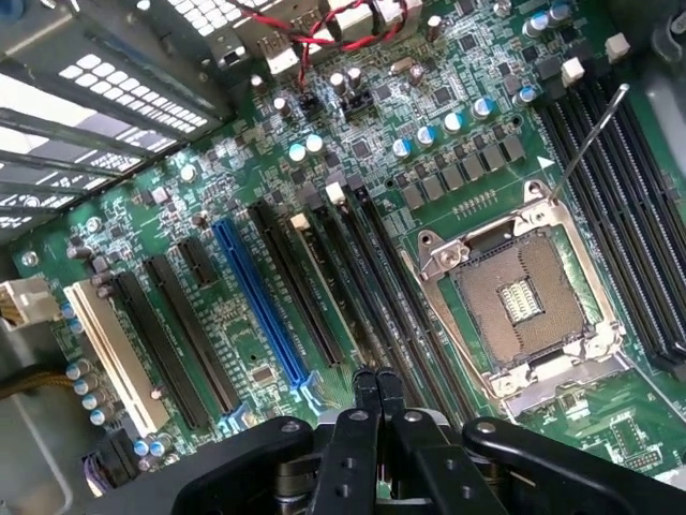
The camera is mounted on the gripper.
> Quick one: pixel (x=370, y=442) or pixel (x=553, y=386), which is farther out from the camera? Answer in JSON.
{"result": "pixel (x=553, y=386)"}
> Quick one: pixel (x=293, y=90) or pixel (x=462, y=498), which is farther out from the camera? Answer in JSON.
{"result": "pixel (x=293, y=90)"}
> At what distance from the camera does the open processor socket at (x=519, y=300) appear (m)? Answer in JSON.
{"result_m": 0.207}
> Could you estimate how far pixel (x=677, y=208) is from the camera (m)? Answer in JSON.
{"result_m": 0.197}
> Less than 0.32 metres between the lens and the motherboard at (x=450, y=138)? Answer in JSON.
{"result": true}
